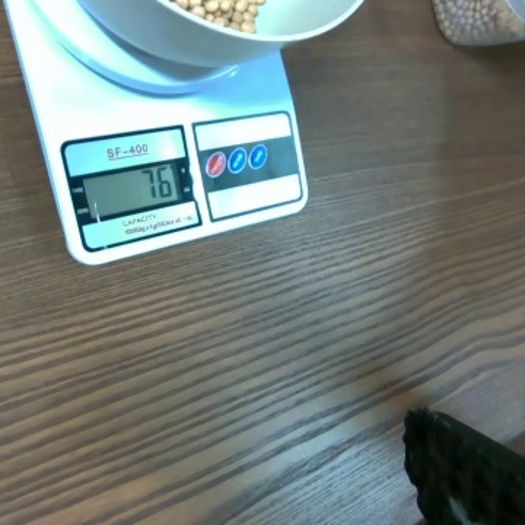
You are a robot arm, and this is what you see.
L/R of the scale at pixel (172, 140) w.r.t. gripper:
left
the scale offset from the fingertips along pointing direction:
185 millimeters
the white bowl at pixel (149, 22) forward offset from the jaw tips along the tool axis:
136 millimeters
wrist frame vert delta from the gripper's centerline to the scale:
20 millimeters up
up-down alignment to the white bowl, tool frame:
76 millimeters up
